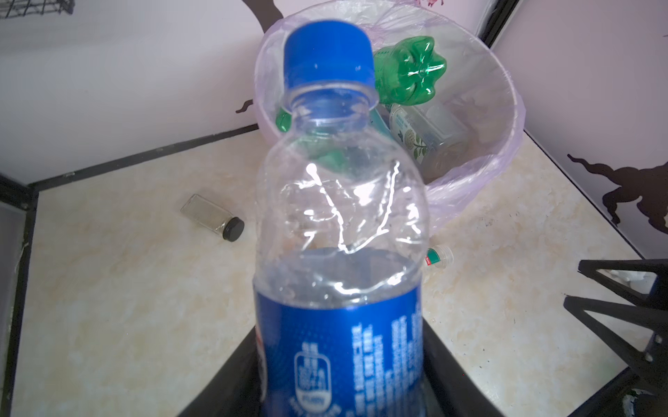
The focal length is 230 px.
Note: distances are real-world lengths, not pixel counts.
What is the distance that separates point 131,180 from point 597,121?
42.19 inches

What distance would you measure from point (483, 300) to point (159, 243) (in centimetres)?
60.5

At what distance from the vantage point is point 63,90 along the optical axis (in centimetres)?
38.7

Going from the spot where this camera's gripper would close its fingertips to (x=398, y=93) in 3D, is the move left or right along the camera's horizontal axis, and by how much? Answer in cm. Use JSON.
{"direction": "right", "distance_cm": 6.7}

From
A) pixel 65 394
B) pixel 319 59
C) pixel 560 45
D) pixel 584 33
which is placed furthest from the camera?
pixel 560 45

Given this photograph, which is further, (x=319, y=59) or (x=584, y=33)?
(x=584, y=33)

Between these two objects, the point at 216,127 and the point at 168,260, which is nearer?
the point at 168,260

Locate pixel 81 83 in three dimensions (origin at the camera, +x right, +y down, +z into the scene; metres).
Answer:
(-0.428, -0.184, 0.390)

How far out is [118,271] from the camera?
40.8 centimetres

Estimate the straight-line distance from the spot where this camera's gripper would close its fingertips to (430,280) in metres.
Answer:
0.393

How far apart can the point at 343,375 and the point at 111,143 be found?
0.657 metres

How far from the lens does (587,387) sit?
0.379 metres

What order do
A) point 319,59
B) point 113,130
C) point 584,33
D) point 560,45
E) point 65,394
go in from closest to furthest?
point 319,59 < point 65,394 < point 113,130 < point 584,33 < point 560,45

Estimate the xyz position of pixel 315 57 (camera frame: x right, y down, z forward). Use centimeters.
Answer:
(-0.6, -3.8, 6.6)

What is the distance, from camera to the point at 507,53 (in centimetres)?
70.5

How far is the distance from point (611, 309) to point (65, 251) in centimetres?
77.7

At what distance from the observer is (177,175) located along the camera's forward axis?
0.496 m

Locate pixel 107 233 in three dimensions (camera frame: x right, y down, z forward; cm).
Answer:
(-42.8, 5.7, 43.5)

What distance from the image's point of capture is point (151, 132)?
505 millimetres

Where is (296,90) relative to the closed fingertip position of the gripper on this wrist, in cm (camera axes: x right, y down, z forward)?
(-1.2, -8.1, -2.7)

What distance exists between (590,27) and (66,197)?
1169 mm

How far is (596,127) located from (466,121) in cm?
54.2

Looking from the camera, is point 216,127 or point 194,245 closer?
point 194,245

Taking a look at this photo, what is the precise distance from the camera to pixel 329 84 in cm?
6.7

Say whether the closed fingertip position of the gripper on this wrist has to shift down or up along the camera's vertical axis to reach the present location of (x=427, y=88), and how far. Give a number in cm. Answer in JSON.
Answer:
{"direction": "up", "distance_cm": 15.9}

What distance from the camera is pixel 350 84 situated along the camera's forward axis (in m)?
0.068

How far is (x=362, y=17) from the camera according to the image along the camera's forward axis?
0.298 metres
